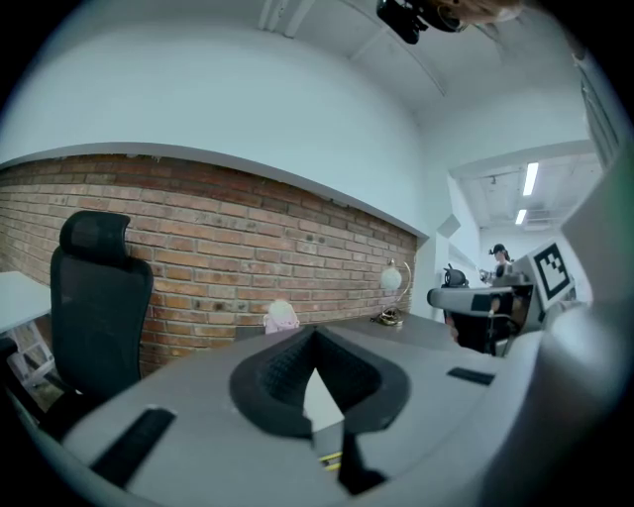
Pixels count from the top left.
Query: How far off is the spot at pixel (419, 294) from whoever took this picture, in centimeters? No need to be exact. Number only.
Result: 119
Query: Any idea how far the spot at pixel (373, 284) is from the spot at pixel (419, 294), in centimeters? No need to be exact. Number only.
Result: 62
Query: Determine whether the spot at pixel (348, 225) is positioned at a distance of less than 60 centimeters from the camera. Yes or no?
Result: No
